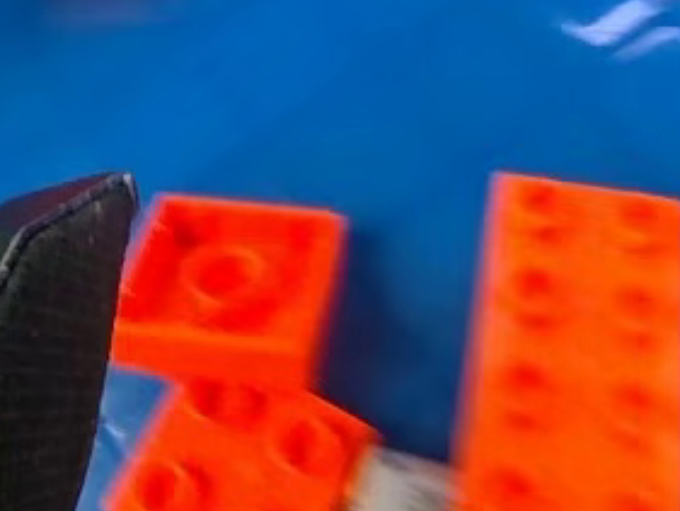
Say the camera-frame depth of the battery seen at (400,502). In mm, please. roughly 146 millimetres
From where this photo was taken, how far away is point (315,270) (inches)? roughly 6 inches
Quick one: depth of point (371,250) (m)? roughly 0.16 metres
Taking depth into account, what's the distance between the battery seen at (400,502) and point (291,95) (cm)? roughly 7 centimetres
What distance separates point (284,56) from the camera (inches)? roughly 7 inches
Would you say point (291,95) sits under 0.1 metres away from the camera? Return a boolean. false
